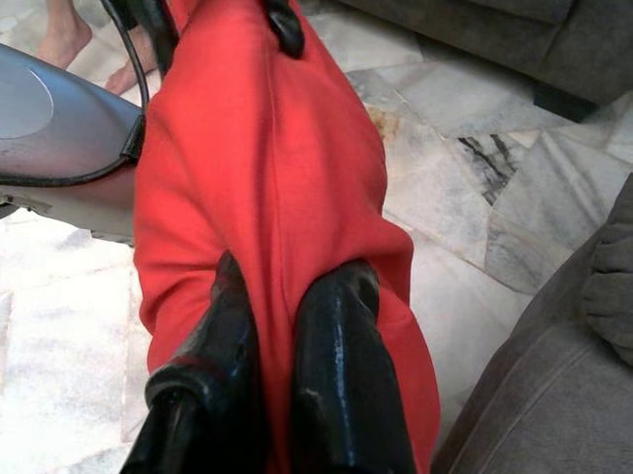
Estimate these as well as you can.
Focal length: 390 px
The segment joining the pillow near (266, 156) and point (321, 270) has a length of 26 mm.
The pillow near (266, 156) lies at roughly 78 mm from the camera.
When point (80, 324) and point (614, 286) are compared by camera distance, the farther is point (80, 324).
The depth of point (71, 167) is 235 mm.
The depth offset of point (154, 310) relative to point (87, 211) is -147 mm.
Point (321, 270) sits 70 mm from the camera.
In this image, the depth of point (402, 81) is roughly 1075 mm.
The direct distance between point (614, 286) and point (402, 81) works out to 915 mm.
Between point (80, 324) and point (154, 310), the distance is 852 mm.
